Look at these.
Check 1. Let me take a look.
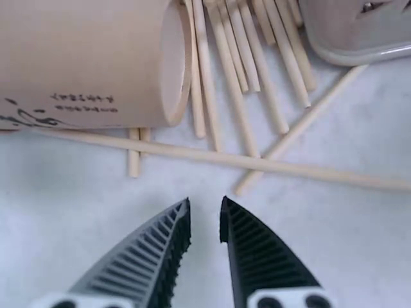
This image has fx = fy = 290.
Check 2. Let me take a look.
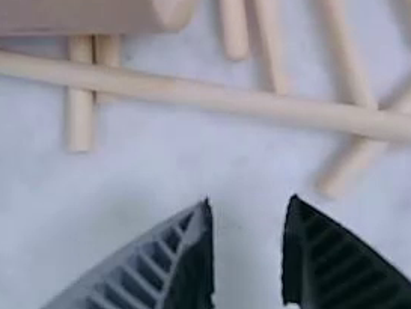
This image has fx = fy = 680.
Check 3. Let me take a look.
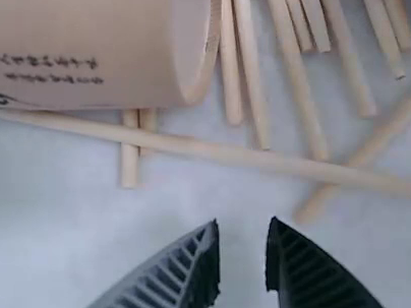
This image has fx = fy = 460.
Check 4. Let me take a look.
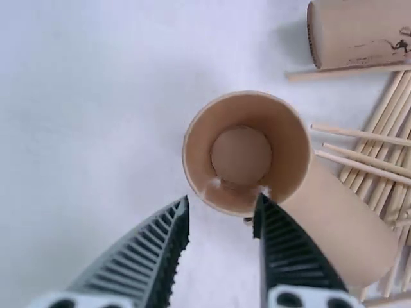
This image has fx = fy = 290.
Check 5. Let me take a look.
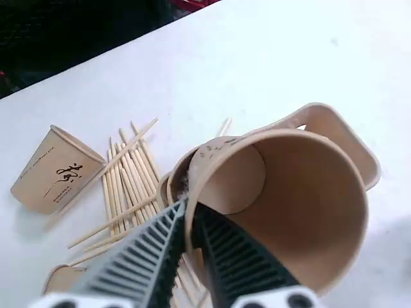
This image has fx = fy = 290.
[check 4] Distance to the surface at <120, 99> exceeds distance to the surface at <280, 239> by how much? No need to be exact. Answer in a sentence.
Relative to the camera, the surface at <120, 99> is deeper than the surface at <280, 239> by 14 centimetres.
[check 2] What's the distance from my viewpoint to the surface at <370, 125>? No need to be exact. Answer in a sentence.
The z-distance from the camera to the surface at <370, 125> is 17 centimetres.
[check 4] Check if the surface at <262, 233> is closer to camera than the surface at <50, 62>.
Yes
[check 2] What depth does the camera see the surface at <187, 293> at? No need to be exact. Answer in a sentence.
The camera sees the surface at <187, 293> at a depth of 13 centimetres.
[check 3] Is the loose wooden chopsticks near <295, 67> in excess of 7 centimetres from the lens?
Yes
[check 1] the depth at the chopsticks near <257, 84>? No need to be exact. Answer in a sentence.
The camera sees the chopsticks near <257, 84> at a depth of 18 centimetres.
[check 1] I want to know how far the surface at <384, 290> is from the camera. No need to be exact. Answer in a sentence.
The camera depth at the surface at <384, 290> is 16 centimetres.
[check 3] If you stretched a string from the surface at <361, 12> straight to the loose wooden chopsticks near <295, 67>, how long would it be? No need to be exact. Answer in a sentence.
The vector from the surface at <361, 12> to the loose wooden chopsticks near <295, 67> has a length of 3 centimetres.
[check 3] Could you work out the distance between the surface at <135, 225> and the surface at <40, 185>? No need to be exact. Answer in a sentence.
The straight-line distance between the surface at <135, 225> and the surface at <40, 185> is 4 centimetres.
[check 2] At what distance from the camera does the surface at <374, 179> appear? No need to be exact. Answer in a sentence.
In camera coordinates, the surface at <374, 179> has a depth of 17 centimetres.
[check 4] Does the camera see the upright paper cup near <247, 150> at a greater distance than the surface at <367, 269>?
Yes
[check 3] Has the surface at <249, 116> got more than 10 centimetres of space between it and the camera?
Yes
